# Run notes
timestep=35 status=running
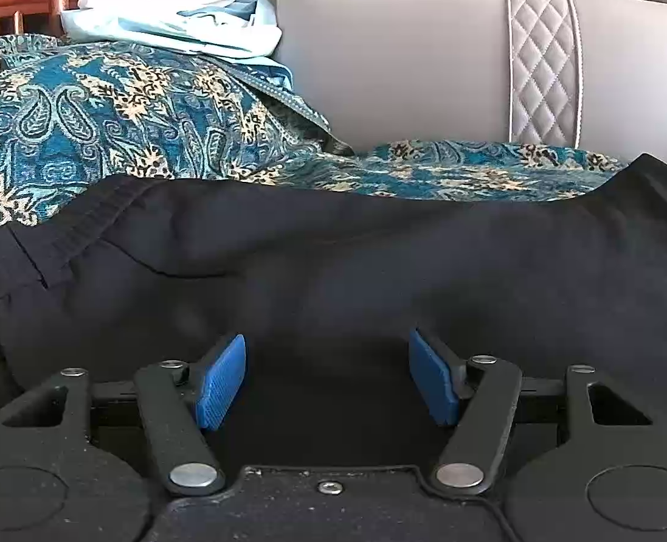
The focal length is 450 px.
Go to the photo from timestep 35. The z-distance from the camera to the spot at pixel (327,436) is 13.1 centimetres.
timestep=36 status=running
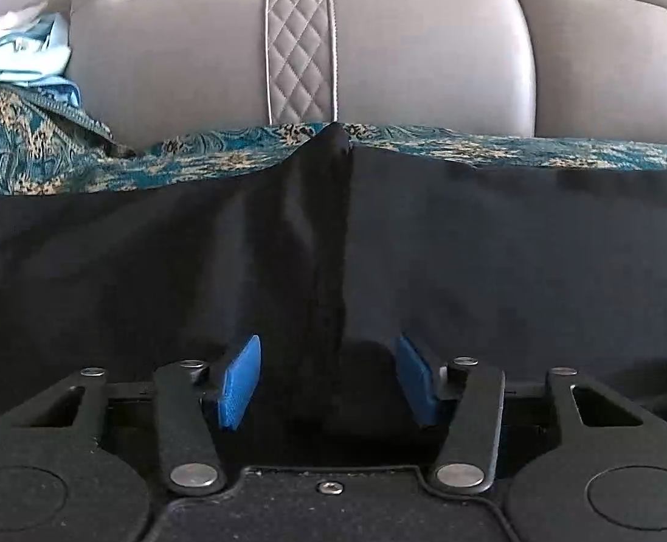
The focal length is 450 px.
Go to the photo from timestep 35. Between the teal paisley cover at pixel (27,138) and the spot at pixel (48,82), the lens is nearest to the teal paisley cover at pixel (27,138).
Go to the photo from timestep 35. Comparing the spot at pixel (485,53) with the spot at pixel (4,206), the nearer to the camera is the spot at pixel (4,206).
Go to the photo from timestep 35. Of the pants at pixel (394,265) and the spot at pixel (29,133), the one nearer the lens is the pants at pixel (394,265).
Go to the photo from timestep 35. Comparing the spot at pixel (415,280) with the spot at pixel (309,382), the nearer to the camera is the spot at pixel (309,382).
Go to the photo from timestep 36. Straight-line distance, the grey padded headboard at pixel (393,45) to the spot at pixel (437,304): 44.4 centimetres.
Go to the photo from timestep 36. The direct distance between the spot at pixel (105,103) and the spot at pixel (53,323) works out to 47.9 centimetres.
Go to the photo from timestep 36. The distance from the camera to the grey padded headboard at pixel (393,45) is 52.0 centimetres.
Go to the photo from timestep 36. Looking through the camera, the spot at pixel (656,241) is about 22.1 centimetres away.
